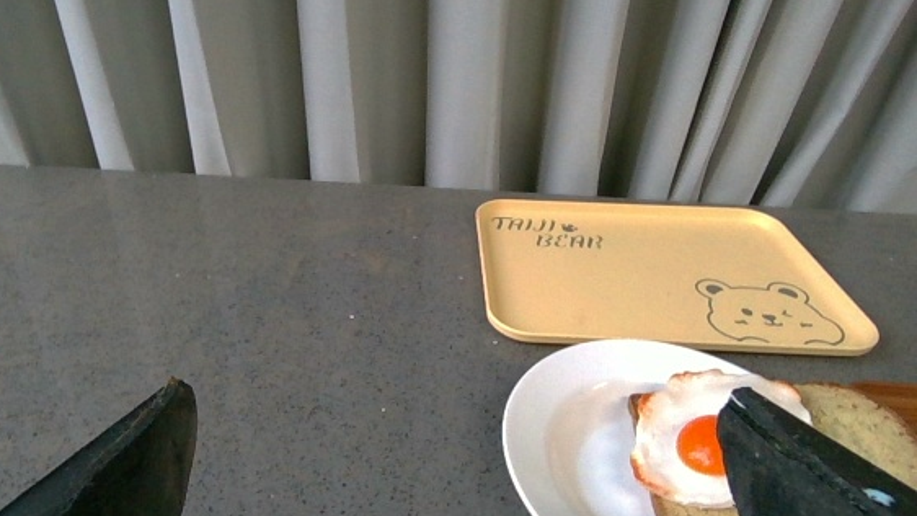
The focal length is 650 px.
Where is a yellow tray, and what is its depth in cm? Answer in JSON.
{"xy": [715, 278], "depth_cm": 57.3}
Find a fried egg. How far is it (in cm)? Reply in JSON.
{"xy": [676, 458], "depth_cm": 36.6}
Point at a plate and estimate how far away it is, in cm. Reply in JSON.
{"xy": [567, 420], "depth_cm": 41.2}
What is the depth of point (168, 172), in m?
0.780
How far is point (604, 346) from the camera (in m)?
0.447
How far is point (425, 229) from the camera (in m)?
0.656
